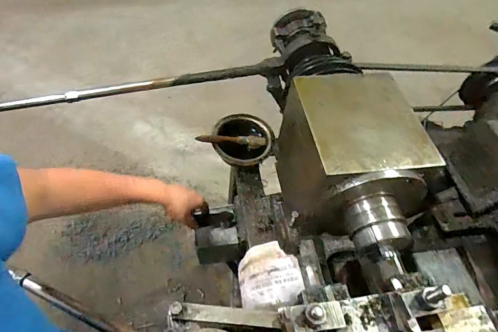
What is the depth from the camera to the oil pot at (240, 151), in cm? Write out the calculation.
Edge pixels: (211, 133), (274, 134)
True size across the view ≈ 13.7 cm
Size in the image = √((274 − 211)² + (134 − 133)²) = 63 px
Focal length ≈ 340 px
Distance from the camera = focal length × true size ÷ size in the image = 340 × 13.7 ÷ 63 = 73.9 cm
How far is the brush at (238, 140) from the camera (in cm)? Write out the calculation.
Edge pixels: (195, 139), (267, 141)
True size across the view ≈ 15.2 cm
Size in the image = √((267 − 195)² + (141 − 139)²) = 72 px
Distance from the camera = focal length × true size ÷ size in the image = 340 × 15.2 ÷ 72 = 71.8 cm
